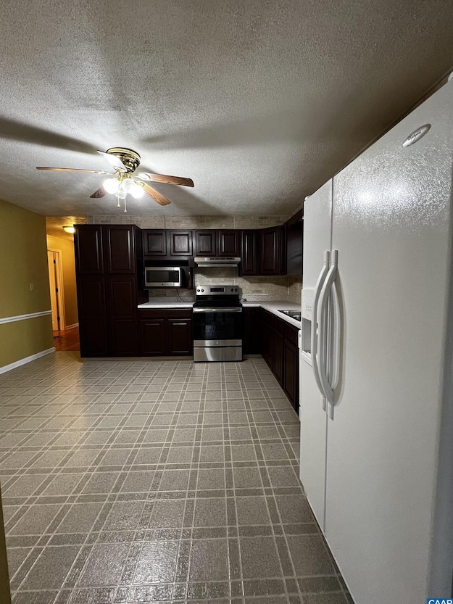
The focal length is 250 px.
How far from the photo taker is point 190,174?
2.86m

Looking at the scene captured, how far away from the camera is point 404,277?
2.30 ft

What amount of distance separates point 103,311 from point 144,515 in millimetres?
3334

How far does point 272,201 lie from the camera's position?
3.91m

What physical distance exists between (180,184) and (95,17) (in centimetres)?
124

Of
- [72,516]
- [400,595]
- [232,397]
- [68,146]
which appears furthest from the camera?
[232,397]

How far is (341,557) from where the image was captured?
3.45 ft

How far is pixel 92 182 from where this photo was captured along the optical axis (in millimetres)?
3047

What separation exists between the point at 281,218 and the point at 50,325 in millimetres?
4868

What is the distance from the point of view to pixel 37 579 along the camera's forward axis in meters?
1.10

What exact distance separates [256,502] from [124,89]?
263 centimetres

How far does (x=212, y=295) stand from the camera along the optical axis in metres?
4.64

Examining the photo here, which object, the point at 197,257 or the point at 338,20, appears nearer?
the point at 338,20

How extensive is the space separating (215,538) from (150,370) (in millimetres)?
2735

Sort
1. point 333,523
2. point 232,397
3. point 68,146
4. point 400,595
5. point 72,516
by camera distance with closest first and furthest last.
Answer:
point 400,595
point 333,523
point 72,516
point 68,146
point 232,397

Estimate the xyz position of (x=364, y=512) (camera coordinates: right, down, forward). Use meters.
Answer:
(0.48, 0.73, 0.88)

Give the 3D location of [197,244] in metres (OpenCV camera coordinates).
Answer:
(-0.51, -1.00, 4.41)

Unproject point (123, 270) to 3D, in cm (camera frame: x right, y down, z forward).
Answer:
(-168, -52, 412)

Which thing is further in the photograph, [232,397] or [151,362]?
[151,362]

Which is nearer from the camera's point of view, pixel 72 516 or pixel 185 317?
pixel 72 516

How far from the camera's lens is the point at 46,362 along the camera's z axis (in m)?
4.20

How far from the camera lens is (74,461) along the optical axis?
1.85m

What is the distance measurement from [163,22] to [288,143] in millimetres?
1333
